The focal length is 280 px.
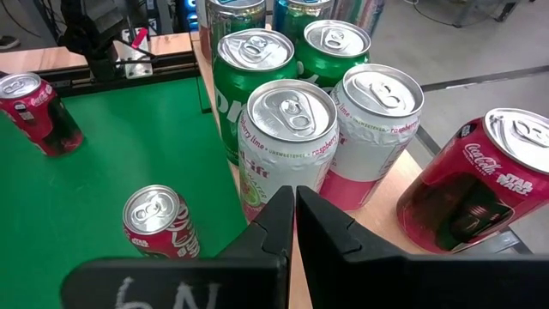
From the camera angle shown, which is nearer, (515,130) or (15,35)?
(515,130)

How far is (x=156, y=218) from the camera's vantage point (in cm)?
27.2

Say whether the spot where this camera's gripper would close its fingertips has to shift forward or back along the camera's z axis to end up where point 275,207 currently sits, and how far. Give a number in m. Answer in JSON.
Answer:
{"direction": "back", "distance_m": 0.025}

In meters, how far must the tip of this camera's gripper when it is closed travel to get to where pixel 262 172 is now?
0.065

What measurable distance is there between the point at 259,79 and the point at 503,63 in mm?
2905

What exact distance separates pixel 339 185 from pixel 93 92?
1.761 ft

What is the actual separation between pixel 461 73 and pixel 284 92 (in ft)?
8.228

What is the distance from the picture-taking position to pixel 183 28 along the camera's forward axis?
74.11 inches

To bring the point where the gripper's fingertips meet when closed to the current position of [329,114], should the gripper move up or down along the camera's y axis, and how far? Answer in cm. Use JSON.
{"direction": "up", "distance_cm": 4.1}

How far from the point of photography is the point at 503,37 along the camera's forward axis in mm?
2549

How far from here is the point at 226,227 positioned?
15.60 inches

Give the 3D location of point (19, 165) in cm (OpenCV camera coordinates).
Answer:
(-39.7, 2.1, 43.2)

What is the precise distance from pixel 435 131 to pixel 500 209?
70.06 inches

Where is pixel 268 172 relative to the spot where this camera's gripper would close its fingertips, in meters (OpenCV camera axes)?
(-0.013, -0.006, 0.059)

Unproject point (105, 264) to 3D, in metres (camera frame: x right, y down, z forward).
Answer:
(-0.022, 0.015, 0.036)

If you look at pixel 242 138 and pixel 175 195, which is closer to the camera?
pixel 242 138

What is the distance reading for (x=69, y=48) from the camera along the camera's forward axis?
49.2cm

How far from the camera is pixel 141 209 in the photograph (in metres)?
0.276

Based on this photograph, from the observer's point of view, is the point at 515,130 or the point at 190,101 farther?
the point at 190,101

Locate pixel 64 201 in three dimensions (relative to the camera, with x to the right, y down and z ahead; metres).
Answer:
(-0.302, 0.072, 0.401)

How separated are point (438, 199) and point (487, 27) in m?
3.357

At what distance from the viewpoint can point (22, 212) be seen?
0.386 m

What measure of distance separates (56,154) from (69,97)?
6.10 inches

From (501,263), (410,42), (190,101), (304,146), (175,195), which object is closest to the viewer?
(501,263)

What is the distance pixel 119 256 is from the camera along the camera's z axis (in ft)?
1.186

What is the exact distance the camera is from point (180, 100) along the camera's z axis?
0.549 m

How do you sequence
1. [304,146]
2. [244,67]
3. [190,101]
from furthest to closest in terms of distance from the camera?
[190,101] > [244,67] > [304,146]
